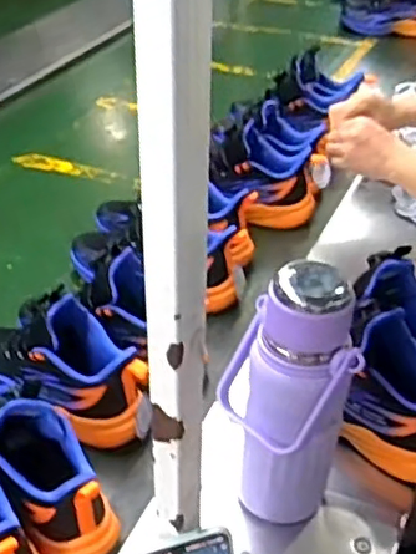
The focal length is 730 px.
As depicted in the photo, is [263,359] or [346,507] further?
[346,507]

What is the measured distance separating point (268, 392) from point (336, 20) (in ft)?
5.610

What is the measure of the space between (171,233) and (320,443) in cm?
33.6

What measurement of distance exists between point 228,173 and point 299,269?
1.916 ft

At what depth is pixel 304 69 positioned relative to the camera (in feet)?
4.589

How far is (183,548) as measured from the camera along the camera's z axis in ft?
1.636

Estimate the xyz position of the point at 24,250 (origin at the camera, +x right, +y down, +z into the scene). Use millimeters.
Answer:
(-287, -39, 1143)

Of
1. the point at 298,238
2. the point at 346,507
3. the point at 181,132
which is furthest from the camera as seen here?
the point at 298,238

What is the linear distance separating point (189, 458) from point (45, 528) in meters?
0.266

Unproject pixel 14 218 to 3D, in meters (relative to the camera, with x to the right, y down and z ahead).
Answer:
(-0.322, -0.095, 1.220)

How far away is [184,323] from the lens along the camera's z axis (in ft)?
1.330

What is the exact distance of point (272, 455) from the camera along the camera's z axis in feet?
2.103

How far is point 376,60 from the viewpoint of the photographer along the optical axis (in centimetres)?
215.5

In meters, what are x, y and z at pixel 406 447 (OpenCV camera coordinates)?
(0.202, 0.174, 0.732)

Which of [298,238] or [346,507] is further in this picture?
[298,238]

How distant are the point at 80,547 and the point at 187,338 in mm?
337

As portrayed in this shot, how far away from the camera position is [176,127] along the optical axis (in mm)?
337

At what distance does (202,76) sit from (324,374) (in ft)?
1.017

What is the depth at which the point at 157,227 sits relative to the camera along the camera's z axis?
1.215 ft

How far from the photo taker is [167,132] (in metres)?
0.339

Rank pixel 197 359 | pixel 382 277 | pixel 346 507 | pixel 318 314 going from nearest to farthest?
pixel 197 359, pixel 318 314, pixel 346 507, pixel 382 277

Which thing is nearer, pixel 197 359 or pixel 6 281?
pixel 197 359

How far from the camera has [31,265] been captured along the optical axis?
110.4 cm
